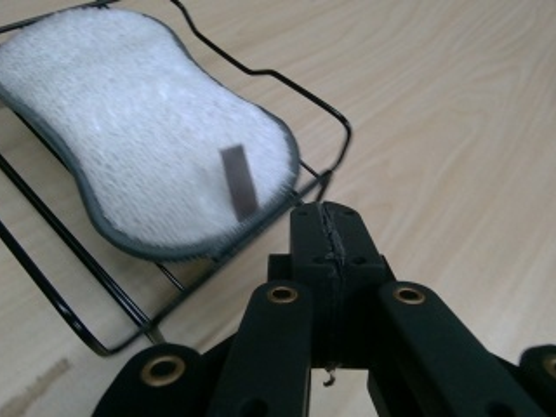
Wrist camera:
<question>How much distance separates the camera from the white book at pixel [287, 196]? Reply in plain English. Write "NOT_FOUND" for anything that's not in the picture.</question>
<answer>NOT_FOUND</answer>
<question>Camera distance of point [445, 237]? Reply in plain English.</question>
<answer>Roughly 23.0 centimeters.</answer>
